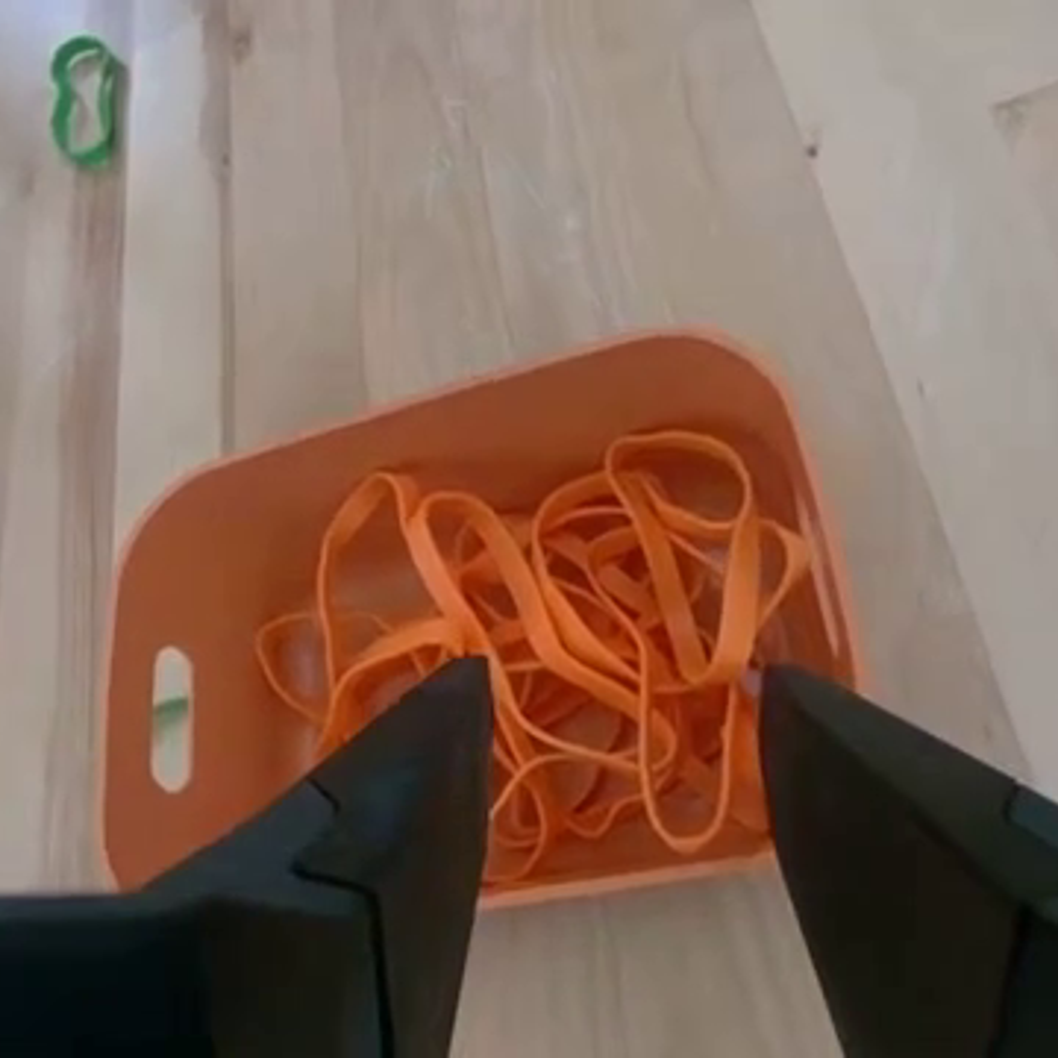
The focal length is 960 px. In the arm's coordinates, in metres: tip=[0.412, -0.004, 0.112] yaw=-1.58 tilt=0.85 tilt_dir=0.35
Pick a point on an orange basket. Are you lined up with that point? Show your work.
Orange basket: at (512, 430)
Spot straight below the gripper: (787, 818)
Offset right in the picture ≈ -0.045 m
Offset up in the picture ≈ 0.080 m
Picture right, in the arm's axes = (cos(yaw), sin(yaw)) = (cos(-1.58), sin(-1.58)) = (-0.009, -1.000)
Picture up, in the arm's axes = (-sin(yaw), cos(yaw)) = (1.000, -0.009)
Move = offset right · picture right + offset up · picture up = -0.045 · (-0.009, -1.000) + 0.080 · (1.000, -0.009) = (0.080, 0.044) m
Target = tip + move = (0.412, -0.004) + (0.080, 0.044) = (0.492, 0.040) m
Length of the move = √(0.080² + 0.044²) = 0.091 m
Lined up (within 0.02 m)? 0.091 ≥ 0.02, so no
